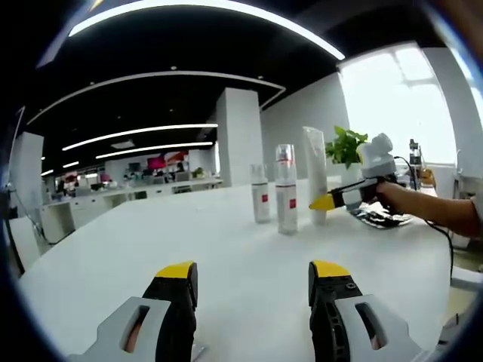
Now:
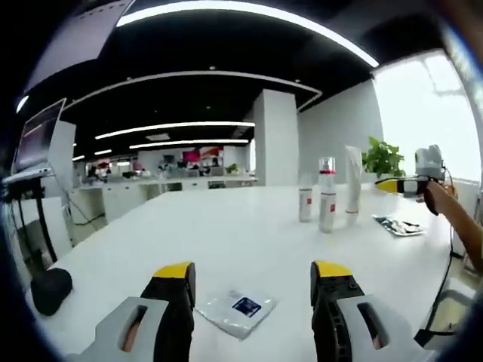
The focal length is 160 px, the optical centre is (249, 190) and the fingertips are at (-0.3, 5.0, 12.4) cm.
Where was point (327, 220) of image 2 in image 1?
[288, 219]
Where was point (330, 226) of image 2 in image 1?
[294, 226]
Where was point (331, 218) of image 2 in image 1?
[294, 216]
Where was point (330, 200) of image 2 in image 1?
[289, 193]
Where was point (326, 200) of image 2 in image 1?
[283, 195]
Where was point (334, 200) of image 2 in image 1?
[294, 194]
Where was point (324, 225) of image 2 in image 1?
[284, 225]
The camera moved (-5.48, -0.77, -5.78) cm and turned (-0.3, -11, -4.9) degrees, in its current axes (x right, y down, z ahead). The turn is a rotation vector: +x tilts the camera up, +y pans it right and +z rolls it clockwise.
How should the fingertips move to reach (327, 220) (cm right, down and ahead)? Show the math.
Match in image 1: (288, 219)
Lens distortion: small
With the camera's turn undone = (288, 219) rotated by (0.3, 11, 4.9) degrees = (320, 225)
Disparity in x = 320 - 327 = -7 px, too small to triangulate
Depth by eye ≈ 30.1 cm
Right of the camera ≈ 16.4 cm
Down from the camera ≈ 6.3 cm
Offset = (right, down, depth) - fingertips = (16.4, 6.3, 30.1) - (-0.3, 5.0, 12.4) = (16.7, 1.3, 17.7) cm
If I closed now, would that point be between the fingertips? no
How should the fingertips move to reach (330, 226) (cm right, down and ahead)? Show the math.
Match in image 1: (294, 226)
Lens distortion: too large to triangulate
Depth by eye ≈ 30.2 cm
Right of the camera ≈ 17.1 cm
Down from the camera ≈ 7.7 cm
Offset = (right, down, depth) - fingertips = (17.1, 7.7, 30.2) - (-0.3, 5.0, 12.4) = (17.4, 2.7, 17.8) cm
If I closed now, would that point be between the fingertips? no
